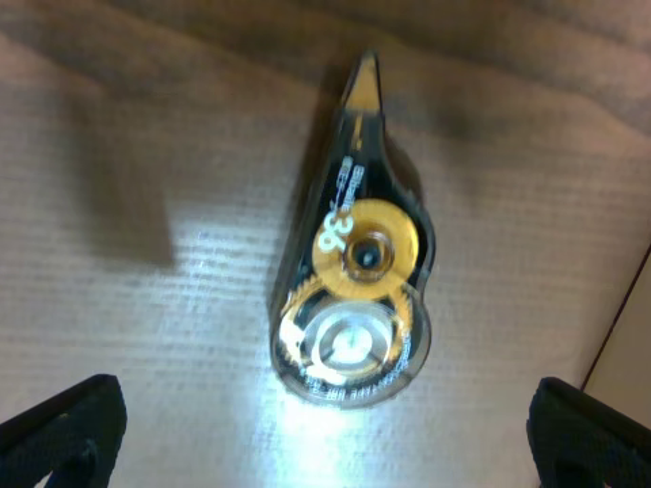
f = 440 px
Give a pixel on the dispenser, and its distance along the optical axis in m.
(353, 293), 0.12 m
Between point (68, 271) and point (598, 39), what's the distance? Answer in a sentence.
I get 0.16 m.
